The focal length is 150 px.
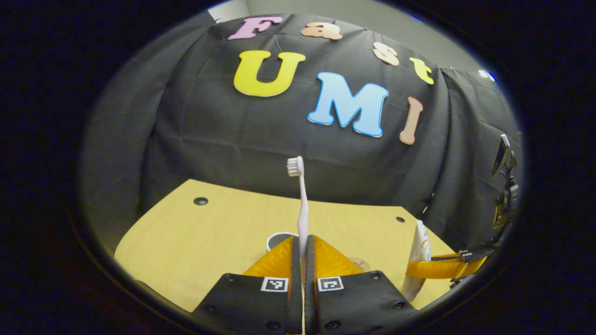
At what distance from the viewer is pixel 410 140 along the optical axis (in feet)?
2.30

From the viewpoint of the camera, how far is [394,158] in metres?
0.76

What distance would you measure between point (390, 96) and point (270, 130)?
0.70 meters

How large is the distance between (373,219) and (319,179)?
0.34 metres

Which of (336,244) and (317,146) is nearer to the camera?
(336,244)

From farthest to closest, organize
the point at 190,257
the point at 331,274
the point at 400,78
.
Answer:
the point at 400,78, the point at 190,257, the point at 331,274

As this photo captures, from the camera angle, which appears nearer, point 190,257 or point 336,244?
point 190,257

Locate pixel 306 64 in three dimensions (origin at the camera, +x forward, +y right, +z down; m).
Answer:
(0.551, 0.040, -0.586)

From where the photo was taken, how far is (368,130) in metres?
0.68

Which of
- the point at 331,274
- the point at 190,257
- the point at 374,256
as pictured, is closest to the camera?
the point at 331,274

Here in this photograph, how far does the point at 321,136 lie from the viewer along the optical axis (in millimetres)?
661

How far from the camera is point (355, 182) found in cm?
76.2

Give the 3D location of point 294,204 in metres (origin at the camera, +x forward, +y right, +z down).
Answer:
(0.531, -0.015, 0.143)

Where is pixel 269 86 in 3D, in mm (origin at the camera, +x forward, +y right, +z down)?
(589, -137, -450)

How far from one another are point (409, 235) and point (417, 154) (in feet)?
2.04

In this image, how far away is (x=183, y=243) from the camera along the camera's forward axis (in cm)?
23.3

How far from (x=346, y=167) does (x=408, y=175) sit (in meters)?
0.47

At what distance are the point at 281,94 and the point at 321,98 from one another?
0.626 ft

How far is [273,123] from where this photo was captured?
0.63 meters

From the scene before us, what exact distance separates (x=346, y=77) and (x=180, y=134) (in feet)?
2.97

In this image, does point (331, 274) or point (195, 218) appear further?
point (195, 218)

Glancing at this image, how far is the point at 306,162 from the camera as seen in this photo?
2.261 feet

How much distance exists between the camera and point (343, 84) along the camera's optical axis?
1.964ft
